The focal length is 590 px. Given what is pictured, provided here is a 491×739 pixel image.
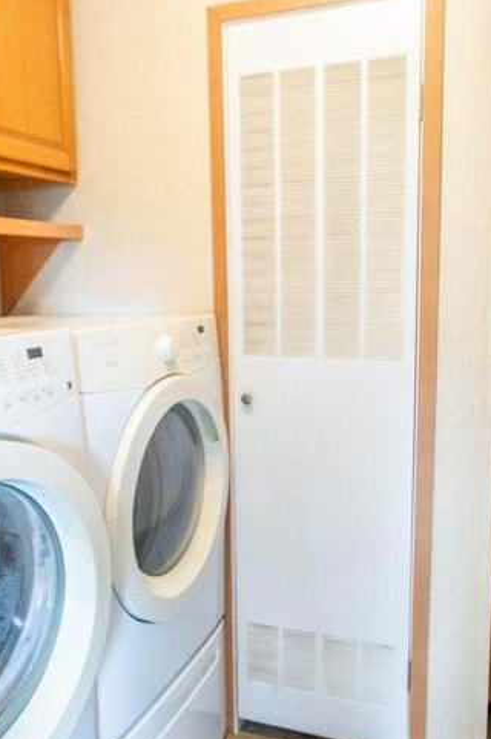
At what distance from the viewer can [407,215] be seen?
55.5 inches

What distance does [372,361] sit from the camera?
1487mm

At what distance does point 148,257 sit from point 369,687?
133 cm

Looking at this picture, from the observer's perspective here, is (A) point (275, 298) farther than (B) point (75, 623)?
Yes

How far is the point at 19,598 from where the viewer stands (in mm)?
1016

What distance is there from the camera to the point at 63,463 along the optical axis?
945mm

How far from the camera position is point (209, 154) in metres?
1.57

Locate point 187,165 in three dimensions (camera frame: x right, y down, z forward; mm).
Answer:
(-157, -561, 1602)

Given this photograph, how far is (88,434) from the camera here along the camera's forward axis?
1075 millimetres

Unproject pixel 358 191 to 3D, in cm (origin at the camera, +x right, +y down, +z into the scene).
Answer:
(28, -44, 144)

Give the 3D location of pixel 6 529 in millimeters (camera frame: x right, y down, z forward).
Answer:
(-394, 262, 989)

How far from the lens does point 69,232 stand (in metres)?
1.72

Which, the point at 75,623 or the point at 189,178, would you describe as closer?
the point at 75,623

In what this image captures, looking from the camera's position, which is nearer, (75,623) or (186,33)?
(75,623)

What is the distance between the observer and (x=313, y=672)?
1.66 metres

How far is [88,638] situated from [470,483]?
937 millimetres

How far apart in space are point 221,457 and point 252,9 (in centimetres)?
114

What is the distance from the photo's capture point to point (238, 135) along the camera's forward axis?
60.4 inches

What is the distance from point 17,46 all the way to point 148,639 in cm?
147

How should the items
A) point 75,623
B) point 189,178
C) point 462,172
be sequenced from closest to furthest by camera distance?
1. point 75,623
2. point 462,172
3. point 189,178

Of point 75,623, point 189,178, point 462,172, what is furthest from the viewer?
point 189,178

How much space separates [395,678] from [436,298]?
3.30 feet

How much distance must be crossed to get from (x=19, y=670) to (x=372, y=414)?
0.95m
